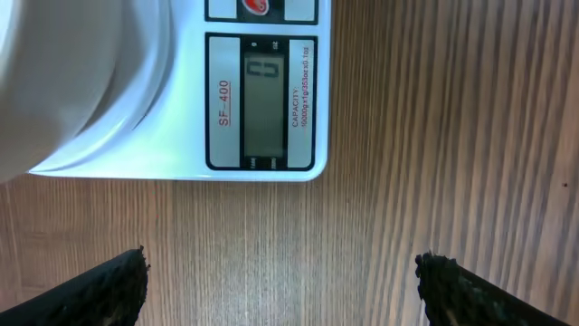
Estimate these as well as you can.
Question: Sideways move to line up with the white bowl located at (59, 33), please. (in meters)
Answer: 0.062 meters to the left

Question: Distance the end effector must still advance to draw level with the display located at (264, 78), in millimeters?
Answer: about 80 millimeters

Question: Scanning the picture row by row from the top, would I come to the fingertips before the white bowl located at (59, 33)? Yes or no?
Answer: no

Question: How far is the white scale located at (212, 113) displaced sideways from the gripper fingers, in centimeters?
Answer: 3.9 centimeters to the left

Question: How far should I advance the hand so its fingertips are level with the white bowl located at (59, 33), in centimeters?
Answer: about 1.5 centimeters

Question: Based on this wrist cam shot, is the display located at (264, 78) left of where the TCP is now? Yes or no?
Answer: yes

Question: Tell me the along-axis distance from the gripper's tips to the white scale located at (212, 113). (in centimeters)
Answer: about 7.3 centimeters

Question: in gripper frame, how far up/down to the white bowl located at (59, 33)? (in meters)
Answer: 0.069 meters up

